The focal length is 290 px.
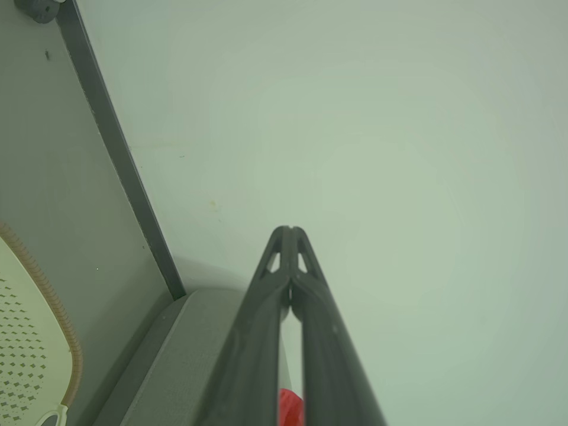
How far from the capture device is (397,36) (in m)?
0.49

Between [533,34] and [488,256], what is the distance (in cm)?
45.7

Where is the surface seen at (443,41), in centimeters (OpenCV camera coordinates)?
(27.3, -29.4, 48.8)

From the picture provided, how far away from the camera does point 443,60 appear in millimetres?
501

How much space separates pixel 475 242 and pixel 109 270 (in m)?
0.84

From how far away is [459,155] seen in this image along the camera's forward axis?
57.1 cm

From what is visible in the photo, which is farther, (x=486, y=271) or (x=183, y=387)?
(x=486, y=271)

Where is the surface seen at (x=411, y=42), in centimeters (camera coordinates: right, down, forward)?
(22.0, -29.4, 49.5)

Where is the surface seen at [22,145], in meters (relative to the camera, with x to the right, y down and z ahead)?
(-0.433, -0.113, 0.463)

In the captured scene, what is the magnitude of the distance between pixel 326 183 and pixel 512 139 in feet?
1.20

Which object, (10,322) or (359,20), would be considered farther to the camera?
(359,20)

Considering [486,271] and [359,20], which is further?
[486,271]

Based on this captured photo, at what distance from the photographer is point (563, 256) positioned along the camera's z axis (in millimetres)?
633

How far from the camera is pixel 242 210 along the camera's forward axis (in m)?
0.69

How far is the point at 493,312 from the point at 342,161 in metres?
0.59

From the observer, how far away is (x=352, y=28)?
0.50m

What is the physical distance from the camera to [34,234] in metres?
0.47

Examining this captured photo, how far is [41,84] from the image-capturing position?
0.50m

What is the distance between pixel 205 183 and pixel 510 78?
0.63 metres

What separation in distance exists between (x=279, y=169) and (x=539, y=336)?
33.64 inches

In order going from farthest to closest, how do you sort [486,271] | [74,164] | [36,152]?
[486,271] → [74,164] → [36,152]

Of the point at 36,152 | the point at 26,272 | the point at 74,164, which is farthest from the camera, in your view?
the point at 74,164

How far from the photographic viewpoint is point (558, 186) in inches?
22.29
